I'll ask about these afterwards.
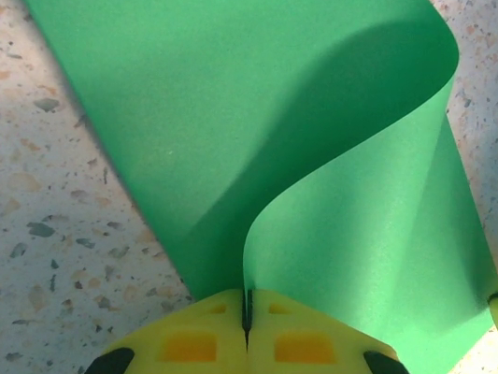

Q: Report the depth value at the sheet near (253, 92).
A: It's about 0.09 m away.
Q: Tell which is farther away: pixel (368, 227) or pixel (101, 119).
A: Pixel (368, 227) is further away.
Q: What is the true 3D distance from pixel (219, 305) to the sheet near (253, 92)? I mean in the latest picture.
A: ~0.05 m
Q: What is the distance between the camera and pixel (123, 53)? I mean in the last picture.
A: Its depth is about 0.08 m.
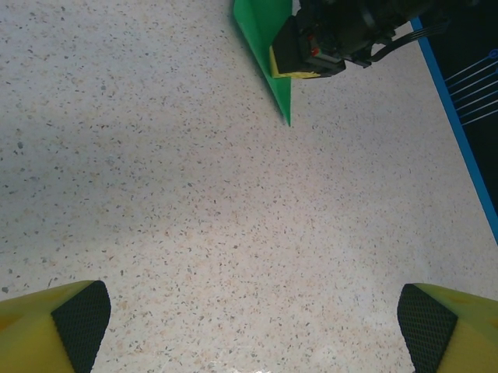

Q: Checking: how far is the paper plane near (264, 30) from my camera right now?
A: Estimated at 0.39 m.
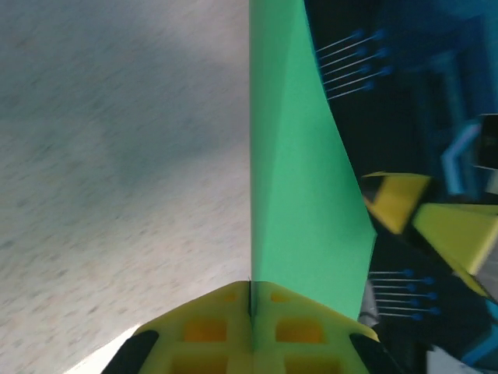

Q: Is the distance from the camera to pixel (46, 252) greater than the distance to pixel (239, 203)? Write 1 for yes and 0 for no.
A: 0
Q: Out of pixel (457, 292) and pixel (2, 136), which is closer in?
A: Pixel (2, 136).
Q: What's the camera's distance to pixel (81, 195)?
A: Estimated at 0.23 m.
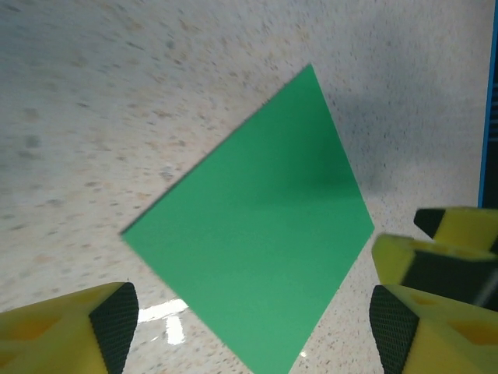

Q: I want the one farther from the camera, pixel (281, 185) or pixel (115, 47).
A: I think pixel (281, 185).
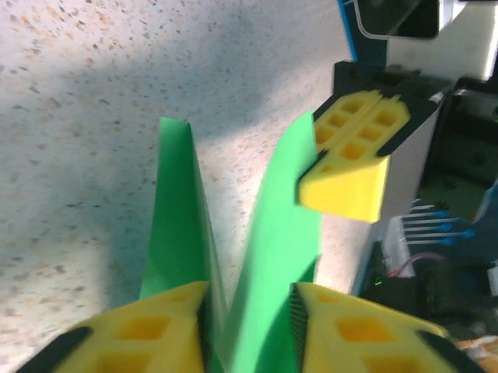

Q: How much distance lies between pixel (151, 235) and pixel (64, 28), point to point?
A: Around 0.10 m.
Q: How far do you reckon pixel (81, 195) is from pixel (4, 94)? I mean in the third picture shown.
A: approx 0.08 m
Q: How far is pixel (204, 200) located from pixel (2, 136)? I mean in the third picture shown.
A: About 0.18 m, straight-line.
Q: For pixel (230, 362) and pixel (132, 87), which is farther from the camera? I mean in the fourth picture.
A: Pixel (230, 362) is the farther one.
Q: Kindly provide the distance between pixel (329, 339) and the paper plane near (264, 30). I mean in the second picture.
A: The distance is about 0.37 m.
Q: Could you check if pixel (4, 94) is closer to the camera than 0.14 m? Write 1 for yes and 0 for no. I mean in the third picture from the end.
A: 0
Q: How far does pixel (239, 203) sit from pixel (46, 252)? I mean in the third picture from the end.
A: About 0.22 m.
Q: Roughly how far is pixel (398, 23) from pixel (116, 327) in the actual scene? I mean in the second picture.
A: It comes to 0.34 m.
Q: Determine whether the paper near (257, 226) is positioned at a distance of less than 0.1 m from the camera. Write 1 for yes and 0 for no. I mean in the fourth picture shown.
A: 0
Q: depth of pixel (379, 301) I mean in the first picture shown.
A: Estimated at 0.11 m.
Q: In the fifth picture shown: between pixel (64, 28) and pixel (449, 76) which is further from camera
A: The farther one is pixel (449, 76).
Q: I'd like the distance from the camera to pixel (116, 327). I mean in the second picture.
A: Somewhere near 0.23 m.
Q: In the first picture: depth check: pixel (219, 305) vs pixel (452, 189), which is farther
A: Pixel (452, 189) is the farther one.
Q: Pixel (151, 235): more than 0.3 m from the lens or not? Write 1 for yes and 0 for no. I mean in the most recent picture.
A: 0
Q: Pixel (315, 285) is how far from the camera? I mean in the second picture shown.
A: 0.33 m from the camera.
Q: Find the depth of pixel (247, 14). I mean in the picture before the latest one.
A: Around 0.20 m.
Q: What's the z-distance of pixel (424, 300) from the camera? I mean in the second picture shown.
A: Close to 0.08 m.
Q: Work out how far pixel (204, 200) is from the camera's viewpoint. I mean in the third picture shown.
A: Looks like 0.33 m.
